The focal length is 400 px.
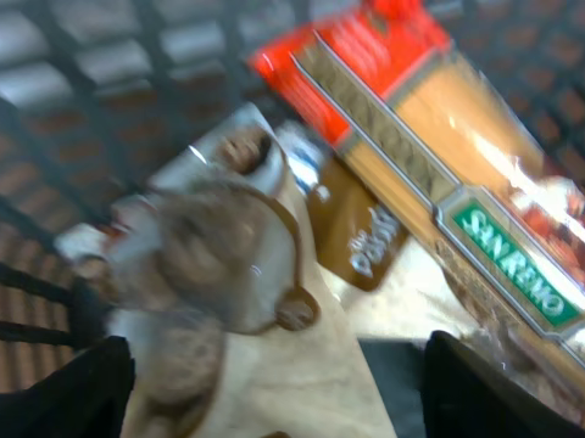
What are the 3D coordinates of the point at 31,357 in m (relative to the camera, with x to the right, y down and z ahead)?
(-0.135, 0.072, 0.192)

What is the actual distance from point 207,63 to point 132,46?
3.9 cm

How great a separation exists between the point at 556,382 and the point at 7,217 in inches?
11.40

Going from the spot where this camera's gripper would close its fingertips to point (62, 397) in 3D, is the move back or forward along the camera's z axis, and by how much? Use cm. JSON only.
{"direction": "back", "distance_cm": 3.0}

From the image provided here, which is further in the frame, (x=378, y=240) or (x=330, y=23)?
(x=378, y=240)

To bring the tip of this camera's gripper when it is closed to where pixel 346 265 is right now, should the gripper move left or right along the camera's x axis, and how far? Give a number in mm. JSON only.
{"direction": "right", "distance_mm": 38}

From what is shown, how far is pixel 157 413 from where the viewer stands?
7.48 inches

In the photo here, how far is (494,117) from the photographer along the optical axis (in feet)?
0.634

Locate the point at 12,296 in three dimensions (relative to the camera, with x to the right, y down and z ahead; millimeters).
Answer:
(-144, 40, 191)

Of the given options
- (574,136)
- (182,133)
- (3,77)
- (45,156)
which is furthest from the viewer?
(574,136)

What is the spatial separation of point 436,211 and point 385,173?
30 mm

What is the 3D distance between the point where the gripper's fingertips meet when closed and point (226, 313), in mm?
115

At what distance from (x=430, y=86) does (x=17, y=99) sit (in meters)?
0.186

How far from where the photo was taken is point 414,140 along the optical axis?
193mm

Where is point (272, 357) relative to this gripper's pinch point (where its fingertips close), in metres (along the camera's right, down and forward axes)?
(-0.001, 0.036, 0.103)

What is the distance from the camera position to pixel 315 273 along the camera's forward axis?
0.212 meters

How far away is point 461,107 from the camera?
192mm

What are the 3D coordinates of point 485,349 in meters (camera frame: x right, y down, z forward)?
(0.100, 0.068, 0.214)

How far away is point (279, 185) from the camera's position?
224mm

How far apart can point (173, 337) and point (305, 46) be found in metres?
0.165

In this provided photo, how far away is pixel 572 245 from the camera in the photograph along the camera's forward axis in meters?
0.181

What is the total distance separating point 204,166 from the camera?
0.232m

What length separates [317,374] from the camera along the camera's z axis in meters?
0.196

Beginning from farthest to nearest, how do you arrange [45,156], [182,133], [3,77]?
1. [182,133]
2. [45,156]
3. [3,77]

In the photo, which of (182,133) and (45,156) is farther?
(182,133)

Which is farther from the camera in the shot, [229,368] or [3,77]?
[229,368]

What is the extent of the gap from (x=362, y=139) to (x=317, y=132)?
27 millimetres
